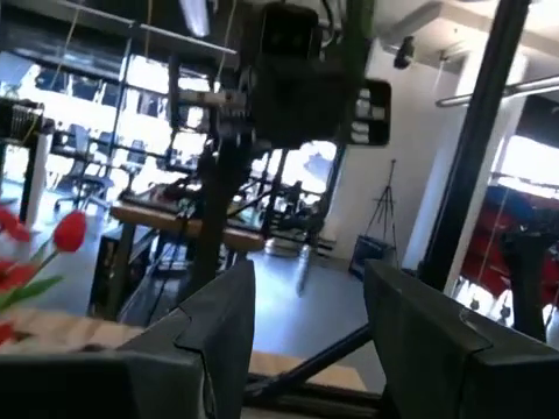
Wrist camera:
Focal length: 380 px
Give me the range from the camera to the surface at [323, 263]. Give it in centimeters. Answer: 520.4 cm
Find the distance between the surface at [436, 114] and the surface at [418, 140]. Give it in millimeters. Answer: 406 mm
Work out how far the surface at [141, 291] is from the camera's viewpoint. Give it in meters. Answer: 2.606 m
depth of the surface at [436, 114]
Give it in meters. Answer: 5.084 m
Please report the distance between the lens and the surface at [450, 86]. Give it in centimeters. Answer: 505.2 cm
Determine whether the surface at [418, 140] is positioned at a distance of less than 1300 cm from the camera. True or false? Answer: true
